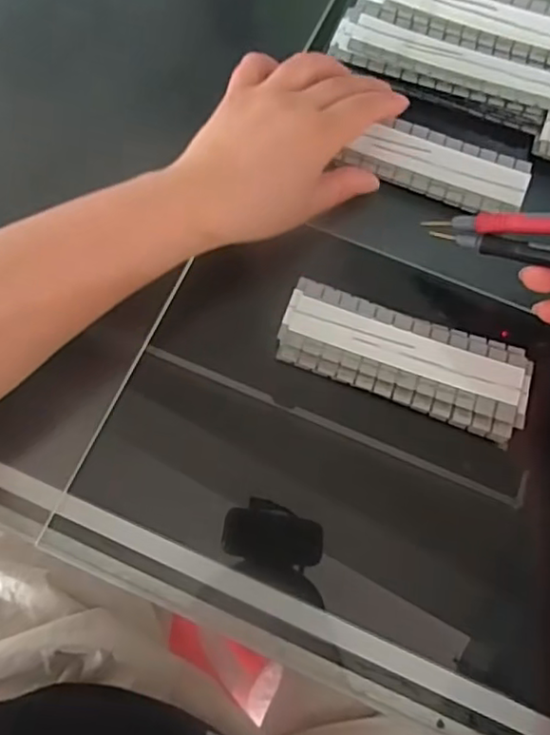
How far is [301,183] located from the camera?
316mm

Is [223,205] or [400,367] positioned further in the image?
[400,367]

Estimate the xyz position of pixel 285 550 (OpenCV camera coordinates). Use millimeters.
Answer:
(10, 196, 702)

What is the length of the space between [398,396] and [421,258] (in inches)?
3.76

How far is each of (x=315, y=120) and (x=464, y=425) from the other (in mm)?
175

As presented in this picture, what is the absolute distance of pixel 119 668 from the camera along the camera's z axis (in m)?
0.461

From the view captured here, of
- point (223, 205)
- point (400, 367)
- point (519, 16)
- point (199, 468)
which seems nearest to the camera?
point (223, 205)

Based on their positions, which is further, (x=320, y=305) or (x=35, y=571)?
(x=35, y=571)

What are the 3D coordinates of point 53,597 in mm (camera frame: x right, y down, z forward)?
(-170, 174, 486)

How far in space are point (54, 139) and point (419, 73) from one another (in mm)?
231

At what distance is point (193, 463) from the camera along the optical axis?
4.560 feet

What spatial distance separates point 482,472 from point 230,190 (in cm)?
89.1

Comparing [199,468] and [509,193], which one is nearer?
[509,193]

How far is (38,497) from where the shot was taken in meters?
0.322

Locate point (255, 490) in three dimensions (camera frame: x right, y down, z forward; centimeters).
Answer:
(-4.7, 27.1, 144.3)

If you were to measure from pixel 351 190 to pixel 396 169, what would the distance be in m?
0.038

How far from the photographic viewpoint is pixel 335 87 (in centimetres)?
32.7

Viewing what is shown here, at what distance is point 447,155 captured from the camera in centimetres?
37.6

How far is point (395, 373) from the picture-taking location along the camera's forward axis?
344 millimetres

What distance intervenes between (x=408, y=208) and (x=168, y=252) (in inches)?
6.28

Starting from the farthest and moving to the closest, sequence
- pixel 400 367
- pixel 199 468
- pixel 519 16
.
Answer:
pixel 199 468
pixel 519 16
pixel 400 367

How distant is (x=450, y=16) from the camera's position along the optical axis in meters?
0.391

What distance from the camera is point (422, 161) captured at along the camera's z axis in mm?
375
